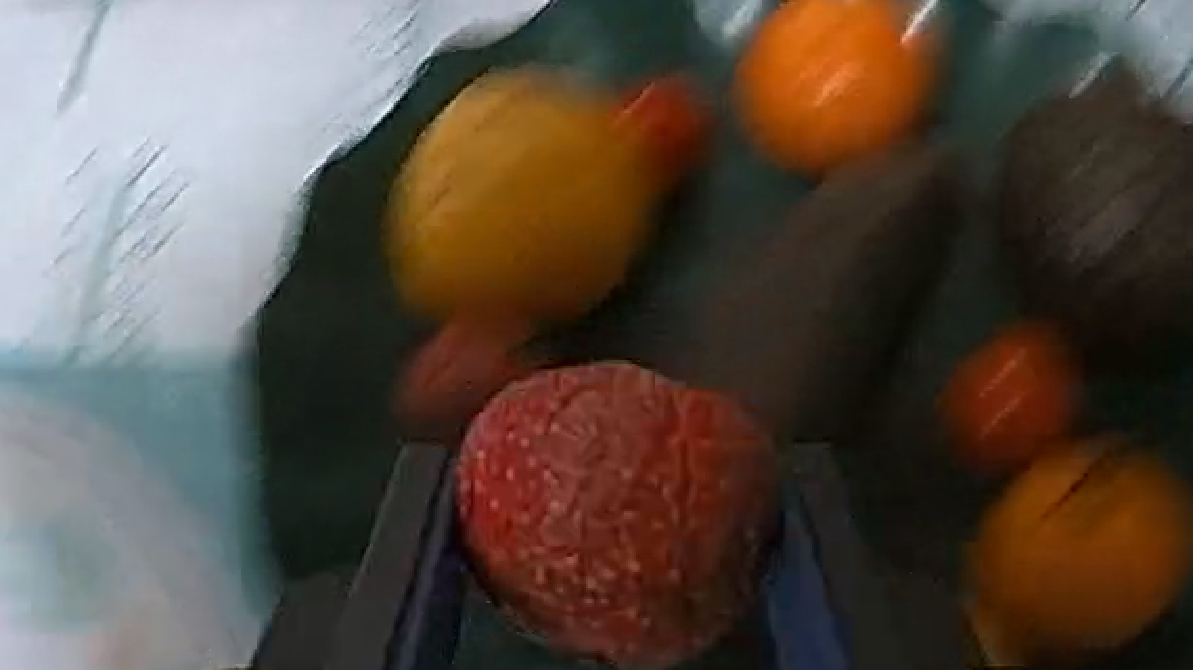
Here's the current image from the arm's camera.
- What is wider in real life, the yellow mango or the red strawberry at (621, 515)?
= yellow mango
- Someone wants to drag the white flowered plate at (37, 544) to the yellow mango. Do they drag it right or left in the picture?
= right
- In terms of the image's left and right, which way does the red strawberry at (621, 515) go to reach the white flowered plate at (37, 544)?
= left
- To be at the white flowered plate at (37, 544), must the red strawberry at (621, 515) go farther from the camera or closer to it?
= farther
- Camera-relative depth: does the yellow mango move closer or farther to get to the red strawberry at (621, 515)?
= closer
